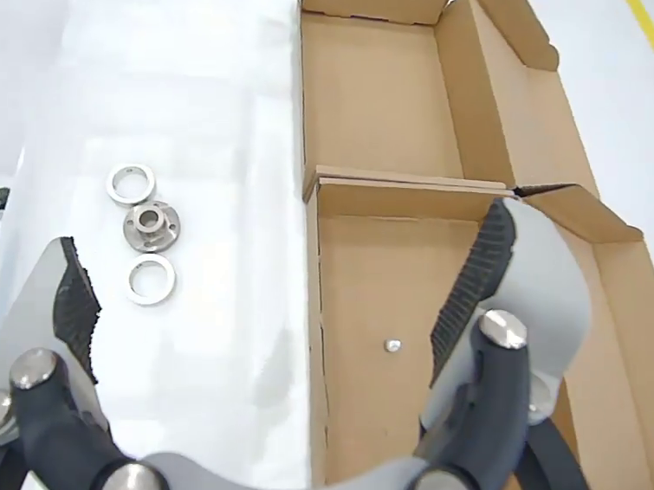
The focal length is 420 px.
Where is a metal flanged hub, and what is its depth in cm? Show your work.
Pixel: (152, 226)
Endpoints: (123, 228), (179, 225)
Apparent span = sqrt((179 - 123)^2 + (228 - 225)^2) = 56 px
True span ≈ 5.4 cm
Distance = focal length * true span / apparent span = 420 * 5.4 / 56 = 40.5 cm
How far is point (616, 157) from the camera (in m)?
1.51
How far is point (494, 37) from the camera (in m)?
0.58
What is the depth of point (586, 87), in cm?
164.6
